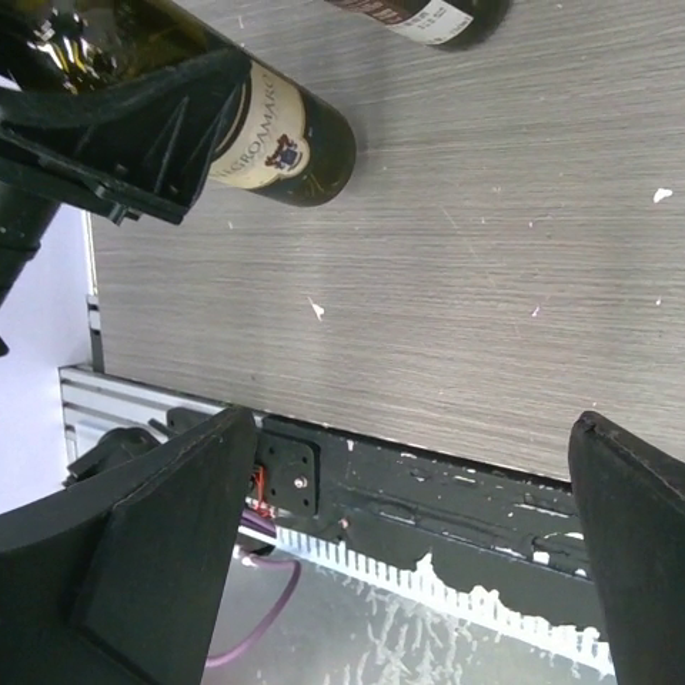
(1) In a straight line, how far is the dark bottle seen at (87, 43) from the fingertips? Roughly is fine.
Solution: 24 centimeters
